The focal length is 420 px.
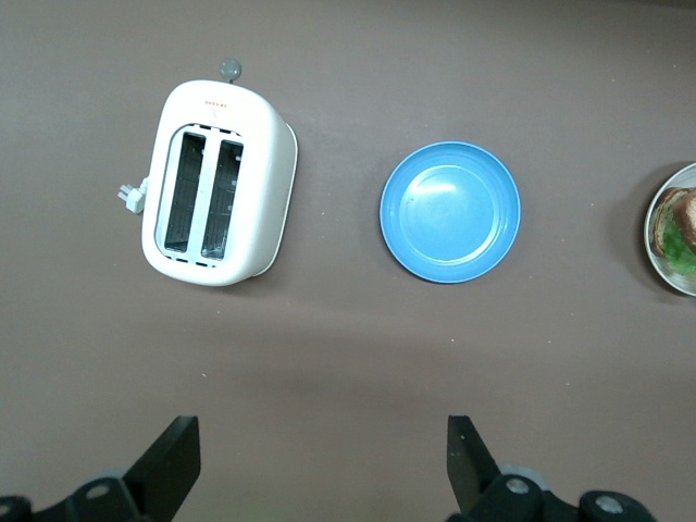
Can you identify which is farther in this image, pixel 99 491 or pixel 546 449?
pixel 546 449

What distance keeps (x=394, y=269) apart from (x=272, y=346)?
21.6cm

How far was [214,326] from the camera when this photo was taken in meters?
0.632

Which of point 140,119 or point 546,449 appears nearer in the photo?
point 140,119

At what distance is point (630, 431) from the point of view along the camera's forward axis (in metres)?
0.645

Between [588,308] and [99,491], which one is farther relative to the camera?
[588,308]

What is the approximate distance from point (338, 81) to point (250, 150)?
22.0 cm

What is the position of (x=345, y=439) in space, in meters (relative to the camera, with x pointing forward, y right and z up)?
(0.649, -0.010, -0.269)

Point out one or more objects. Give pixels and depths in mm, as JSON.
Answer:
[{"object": "beige plate", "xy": [675, 281], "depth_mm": 603}]

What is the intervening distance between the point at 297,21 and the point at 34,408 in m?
0.703

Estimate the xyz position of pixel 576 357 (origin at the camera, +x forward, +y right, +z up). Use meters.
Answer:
(0.634, 0.341, -0.139)

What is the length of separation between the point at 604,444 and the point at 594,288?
0.246 m

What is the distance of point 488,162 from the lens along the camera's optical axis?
1.930 feet

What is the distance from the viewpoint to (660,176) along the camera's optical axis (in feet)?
1.988

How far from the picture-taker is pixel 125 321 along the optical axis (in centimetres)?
63.2

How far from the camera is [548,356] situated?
24.94 inches

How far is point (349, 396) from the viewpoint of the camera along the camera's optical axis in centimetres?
64.2

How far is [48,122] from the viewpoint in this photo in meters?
0.603
